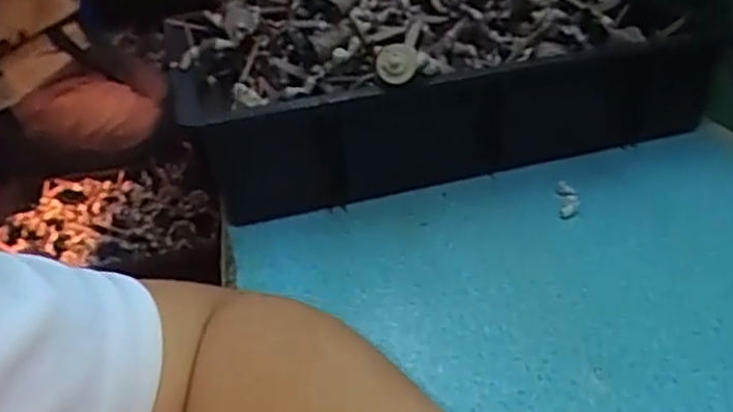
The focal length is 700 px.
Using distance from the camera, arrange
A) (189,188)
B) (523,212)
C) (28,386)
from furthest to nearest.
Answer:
1. (189,188)
2. (523,212)
3. (28,386)

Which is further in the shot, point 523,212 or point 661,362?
point 523,212

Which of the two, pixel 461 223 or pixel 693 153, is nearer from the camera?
pixel 461 223

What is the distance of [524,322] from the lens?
393 millimetres

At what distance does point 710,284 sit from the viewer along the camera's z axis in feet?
1.32

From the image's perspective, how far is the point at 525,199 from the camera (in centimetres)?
51.5

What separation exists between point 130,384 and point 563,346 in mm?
225

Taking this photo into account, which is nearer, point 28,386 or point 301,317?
point 28,386

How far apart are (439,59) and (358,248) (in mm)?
155

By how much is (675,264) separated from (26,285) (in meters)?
0.35

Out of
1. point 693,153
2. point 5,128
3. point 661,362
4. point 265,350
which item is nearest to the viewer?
point 265,350

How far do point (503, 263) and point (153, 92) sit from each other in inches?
40.25

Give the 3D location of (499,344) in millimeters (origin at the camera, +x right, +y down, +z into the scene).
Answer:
(73, 76, 382)

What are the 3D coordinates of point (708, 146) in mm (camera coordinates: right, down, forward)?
(287, -50, 568)

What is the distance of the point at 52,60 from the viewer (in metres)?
1.18

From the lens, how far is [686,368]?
0.35m

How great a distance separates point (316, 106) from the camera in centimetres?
48.3

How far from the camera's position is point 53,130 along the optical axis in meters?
1.19

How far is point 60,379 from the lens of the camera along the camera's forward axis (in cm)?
23.3

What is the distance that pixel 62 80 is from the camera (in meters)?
1.14

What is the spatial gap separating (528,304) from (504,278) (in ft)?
0.11

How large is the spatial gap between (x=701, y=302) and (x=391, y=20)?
1.074ft

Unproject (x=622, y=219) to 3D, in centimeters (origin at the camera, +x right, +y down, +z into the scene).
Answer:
(17.8, 0.9, 47.6)
